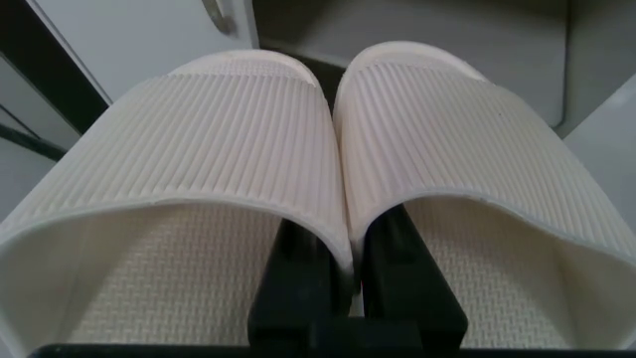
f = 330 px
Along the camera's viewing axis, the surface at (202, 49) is 31 centimetres out.
